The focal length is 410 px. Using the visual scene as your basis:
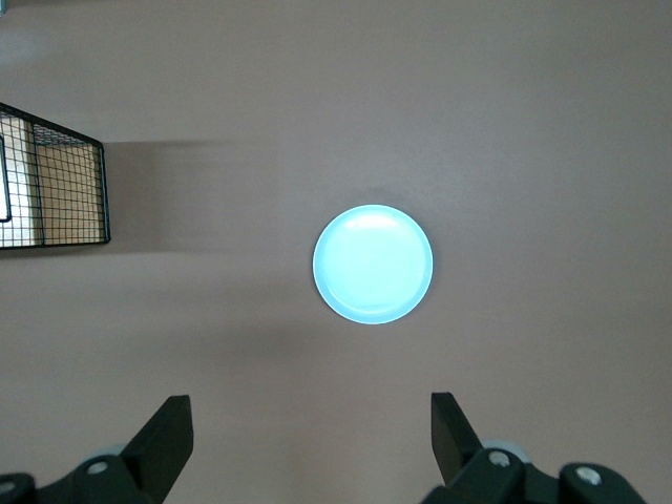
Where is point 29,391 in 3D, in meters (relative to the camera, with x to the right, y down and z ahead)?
(-0.504, 0.225, 0.658)

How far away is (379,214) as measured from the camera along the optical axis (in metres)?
0.633

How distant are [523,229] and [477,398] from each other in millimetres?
281

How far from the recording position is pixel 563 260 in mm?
639

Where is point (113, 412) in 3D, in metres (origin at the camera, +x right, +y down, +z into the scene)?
(-0.368, 0.260, 0.660)

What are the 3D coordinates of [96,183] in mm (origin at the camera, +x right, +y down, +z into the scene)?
(-369, -107, 614)

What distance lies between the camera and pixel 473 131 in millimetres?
625

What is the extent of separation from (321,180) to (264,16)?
0.263 m

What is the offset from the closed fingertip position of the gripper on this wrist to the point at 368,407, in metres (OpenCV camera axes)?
(0.058, 0.190, 0.494)

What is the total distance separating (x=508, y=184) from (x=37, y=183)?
2.117ft

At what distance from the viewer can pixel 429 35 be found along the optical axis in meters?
0.615

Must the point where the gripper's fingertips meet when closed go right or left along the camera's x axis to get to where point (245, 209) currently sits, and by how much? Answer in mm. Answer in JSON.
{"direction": "left", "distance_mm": 135}

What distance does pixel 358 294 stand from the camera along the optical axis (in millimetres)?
644

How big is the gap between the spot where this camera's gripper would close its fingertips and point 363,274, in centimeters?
48.2

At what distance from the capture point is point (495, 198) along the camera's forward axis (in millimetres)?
632

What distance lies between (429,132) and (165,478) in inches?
23.40

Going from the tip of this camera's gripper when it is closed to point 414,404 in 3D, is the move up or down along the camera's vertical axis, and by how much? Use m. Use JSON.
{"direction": "down", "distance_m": 0.185}

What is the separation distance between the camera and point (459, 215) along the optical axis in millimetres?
635

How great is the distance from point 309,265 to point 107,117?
15.29 inches

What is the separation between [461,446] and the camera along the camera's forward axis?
0.114 metres

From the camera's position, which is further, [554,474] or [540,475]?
[554,474]

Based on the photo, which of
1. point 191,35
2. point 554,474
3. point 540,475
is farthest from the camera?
point 554,474

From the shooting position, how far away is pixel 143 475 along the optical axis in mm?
114

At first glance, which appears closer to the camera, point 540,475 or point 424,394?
point 540,475

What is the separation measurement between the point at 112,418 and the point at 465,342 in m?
0.588

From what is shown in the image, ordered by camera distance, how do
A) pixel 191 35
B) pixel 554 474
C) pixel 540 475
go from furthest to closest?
1. pixel 554 474
2. pixel 191 35
3. pixel 540 475
